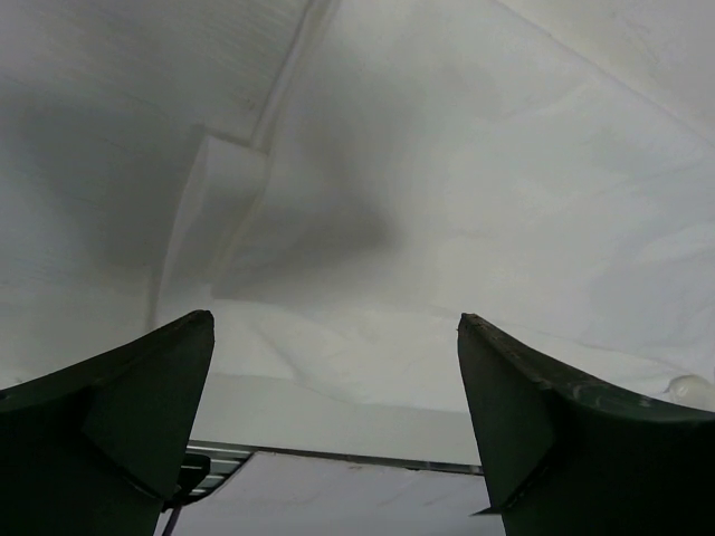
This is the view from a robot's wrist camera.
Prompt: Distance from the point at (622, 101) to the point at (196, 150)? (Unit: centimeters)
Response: roughly 15.7 cm

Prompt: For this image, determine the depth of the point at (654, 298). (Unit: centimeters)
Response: roughly 25.6 cm

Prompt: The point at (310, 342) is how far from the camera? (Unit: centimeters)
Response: roughly 22.9 cm

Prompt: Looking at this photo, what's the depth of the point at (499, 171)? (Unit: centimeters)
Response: roughly 17.6 cm

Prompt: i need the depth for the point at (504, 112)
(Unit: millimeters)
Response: roughly 158 mm

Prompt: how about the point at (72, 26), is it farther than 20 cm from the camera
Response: nope

